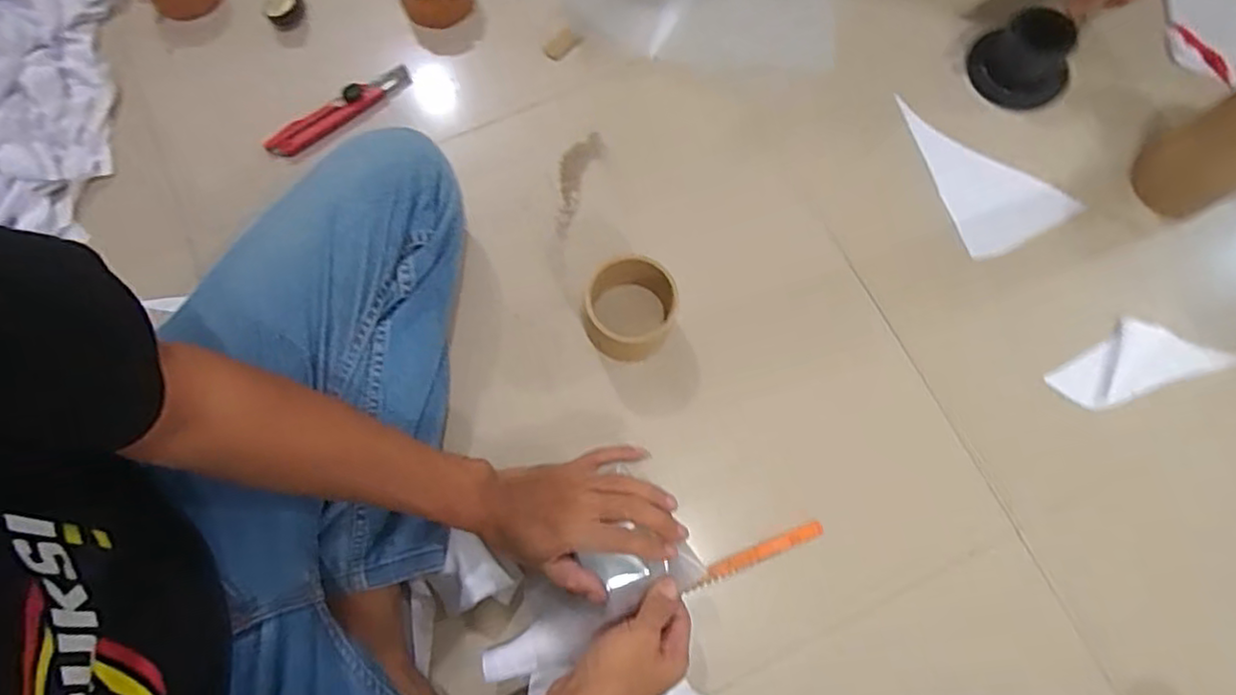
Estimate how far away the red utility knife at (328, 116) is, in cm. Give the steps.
Edges: (268, 153), (406, 67)
True size parallel to the image plane ≈ 17.1 cm
Size in the image = sqrt((406 - 268)^2 + (153 - 67)^2) = 163 px
Focal length ≈ 650 px
Depth = focal length * true size / size in the image = 650 * 17.1 / 163 = 68.2 cm
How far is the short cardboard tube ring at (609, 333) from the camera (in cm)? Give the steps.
Edges: (629, 257), (629, 362)
True size parallel to the image plane ≈ 9.8 cm
Size in the image = 362 - 257 = 105 px
Depth = focal length * true size / size in the image = 650 * 9.8 / 105 = 60.7 cm
